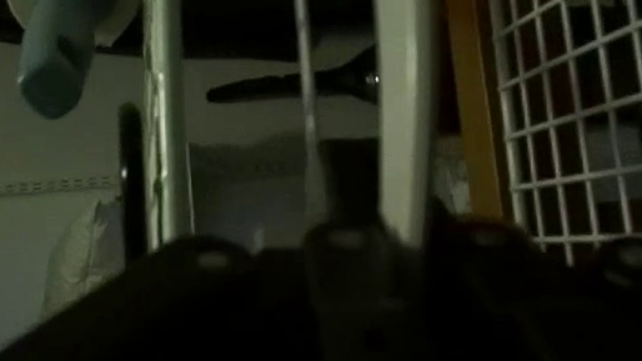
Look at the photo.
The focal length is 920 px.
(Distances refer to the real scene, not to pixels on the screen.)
pixel (292,209) distance from pixel (314,309)	2.02 meters
pixel (81,23) distance from pixel (536,201)	0.27 meters
pixel (347,187) distance from pixel (229,178)	1.98 meters
pixel (336,315) camera depth	0.11 meters
